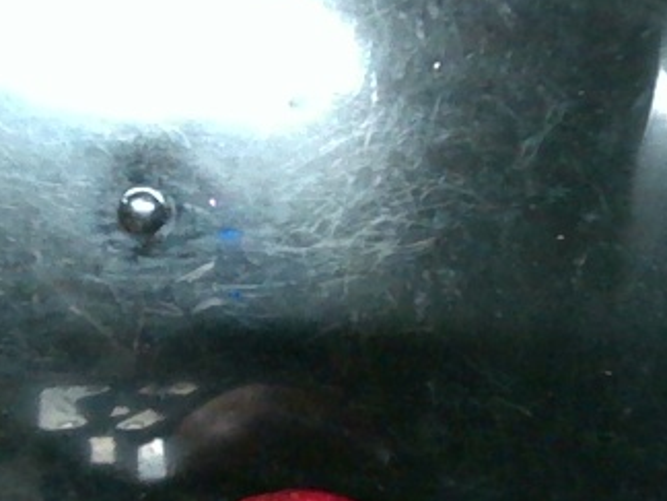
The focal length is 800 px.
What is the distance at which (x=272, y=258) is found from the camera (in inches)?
6.44

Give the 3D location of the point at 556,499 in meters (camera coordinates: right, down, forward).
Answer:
(0.049, 0.055, 0.172)

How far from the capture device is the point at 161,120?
0.16m

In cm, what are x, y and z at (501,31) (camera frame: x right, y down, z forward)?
(3.5, -4.5, 16.5)

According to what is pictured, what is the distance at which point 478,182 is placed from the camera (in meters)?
0.17

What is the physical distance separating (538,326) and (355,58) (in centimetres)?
6.8

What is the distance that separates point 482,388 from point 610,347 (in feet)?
0.10

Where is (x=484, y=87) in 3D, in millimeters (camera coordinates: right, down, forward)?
(31, -34, 166)

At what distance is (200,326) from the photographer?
16.3cm

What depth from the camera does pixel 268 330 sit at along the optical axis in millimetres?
164

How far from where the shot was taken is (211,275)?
163 mm

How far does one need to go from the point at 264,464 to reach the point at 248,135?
68 mm

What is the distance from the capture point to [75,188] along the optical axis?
6.24 inches

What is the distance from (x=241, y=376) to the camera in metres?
0.16

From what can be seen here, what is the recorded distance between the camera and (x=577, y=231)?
0.17m

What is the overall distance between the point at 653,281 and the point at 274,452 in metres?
0.09

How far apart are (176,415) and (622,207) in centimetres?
10.4
